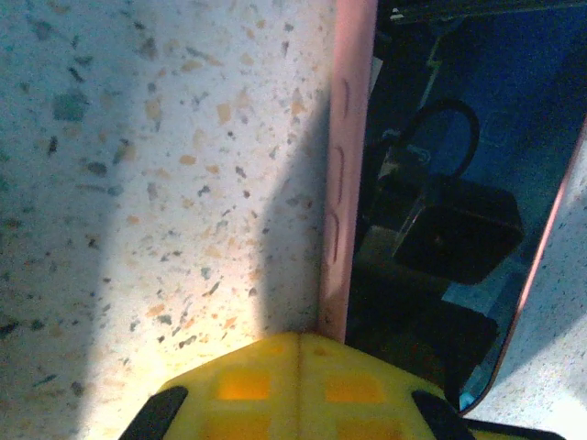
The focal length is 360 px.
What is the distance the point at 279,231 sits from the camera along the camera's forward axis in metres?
0.077

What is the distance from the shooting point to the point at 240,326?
0.083 metres

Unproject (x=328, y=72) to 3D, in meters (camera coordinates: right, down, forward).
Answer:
(0.007, -0.028, 0.069)

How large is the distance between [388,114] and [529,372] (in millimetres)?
168

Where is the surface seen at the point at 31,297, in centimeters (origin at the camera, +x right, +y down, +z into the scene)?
(-4.5, 1.3, 6.0)

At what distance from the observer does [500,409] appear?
0.175 metres

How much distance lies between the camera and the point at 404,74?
7.5cm

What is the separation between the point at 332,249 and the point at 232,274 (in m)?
0.023

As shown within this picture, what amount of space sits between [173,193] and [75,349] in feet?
0.117

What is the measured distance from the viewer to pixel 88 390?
0.071 metres

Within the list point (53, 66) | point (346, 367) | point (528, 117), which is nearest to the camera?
point (53, 66)

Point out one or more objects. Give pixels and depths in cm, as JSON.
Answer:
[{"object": "black glossy phone", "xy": [449, 183], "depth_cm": 8.9}]

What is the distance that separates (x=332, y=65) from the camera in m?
0.068

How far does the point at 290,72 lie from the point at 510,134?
0.207 ft

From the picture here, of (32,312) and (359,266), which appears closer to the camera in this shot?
(32,312)

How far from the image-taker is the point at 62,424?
0.236ft

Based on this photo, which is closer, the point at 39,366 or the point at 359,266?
the point at 39,366

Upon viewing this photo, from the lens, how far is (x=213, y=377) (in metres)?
0.067
